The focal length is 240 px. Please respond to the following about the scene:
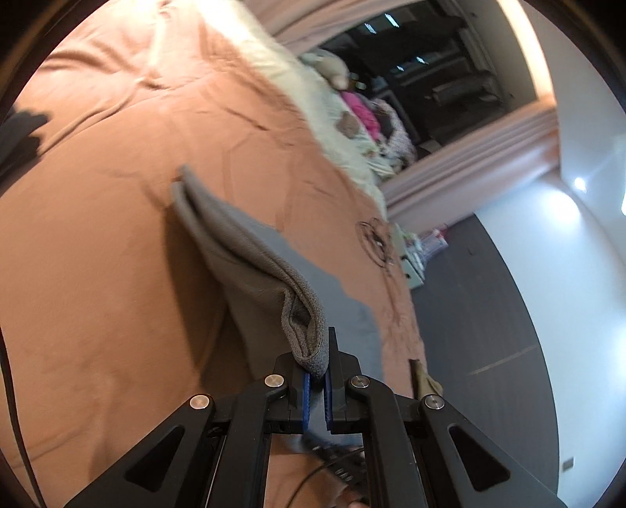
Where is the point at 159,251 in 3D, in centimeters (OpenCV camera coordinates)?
(-18.2, -2.3, 24.3)

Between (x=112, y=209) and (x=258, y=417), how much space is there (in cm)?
28.2

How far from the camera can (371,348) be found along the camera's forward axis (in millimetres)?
548

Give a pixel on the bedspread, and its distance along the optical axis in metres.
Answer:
(117, 195), 0.210 metres

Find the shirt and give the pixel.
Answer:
[250, 258]

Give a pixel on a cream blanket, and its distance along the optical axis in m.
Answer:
(282, 70), 0.657 m

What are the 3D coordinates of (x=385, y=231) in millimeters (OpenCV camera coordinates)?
(340, -189, 1110)

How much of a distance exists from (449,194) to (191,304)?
1.888 meters

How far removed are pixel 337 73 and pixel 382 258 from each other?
115.1cm

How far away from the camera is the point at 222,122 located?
0.466 m

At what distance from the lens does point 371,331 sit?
59.1 centimetres

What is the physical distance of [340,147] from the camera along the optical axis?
1.028m

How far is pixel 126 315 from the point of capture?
182mm

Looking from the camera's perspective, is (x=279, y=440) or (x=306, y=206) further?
(x=306, y=206)

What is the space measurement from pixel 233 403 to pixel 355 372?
4.7 cm

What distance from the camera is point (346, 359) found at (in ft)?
0.314

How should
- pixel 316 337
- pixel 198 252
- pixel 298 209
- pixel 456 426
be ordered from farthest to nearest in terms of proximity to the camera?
pixel 298 209 > pixel 198 252 > pixel 316 337 > pixel 456 426

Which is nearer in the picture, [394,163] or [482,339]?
[482,339]

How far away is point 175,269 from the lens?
25.4 cm

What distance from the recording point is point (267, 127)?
63.0 cm
